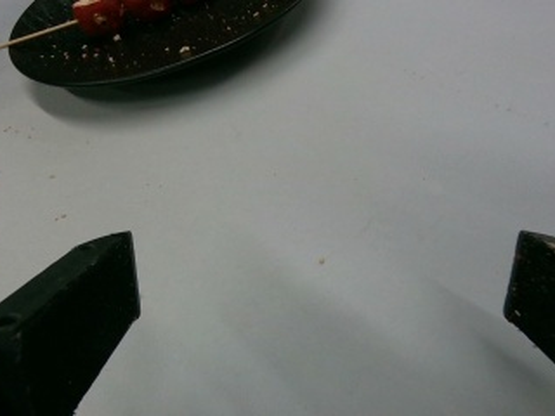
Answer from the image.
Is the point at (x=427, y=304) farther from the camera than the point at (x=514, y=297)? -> Yes.
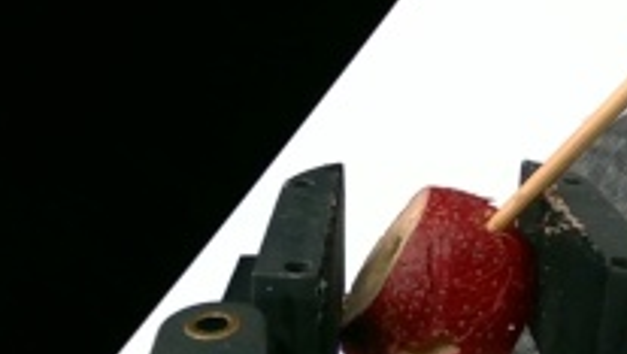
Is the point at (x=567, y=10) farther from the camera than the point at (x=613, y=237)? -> Yes.
